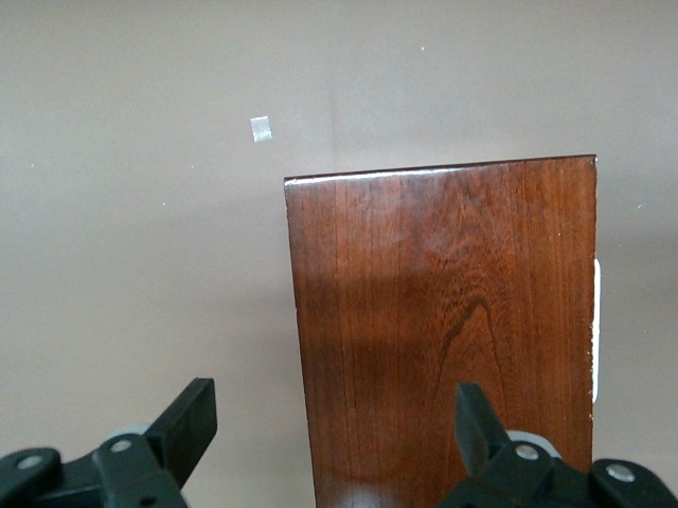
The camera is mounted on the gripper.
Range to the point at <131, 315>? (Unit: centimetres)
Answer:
~57.7 cm
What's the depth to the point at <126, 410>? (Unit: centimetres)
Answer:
~59.8 cm
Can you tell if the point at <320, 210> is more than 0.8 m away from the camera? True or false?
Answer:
false
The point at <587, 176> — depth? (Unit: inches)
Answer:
~13.0 in
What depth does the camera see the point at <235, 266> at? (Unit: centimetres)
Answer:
~56.3 cm
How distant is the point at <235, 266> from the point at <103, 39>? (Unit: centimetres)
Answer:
~33.6 cm
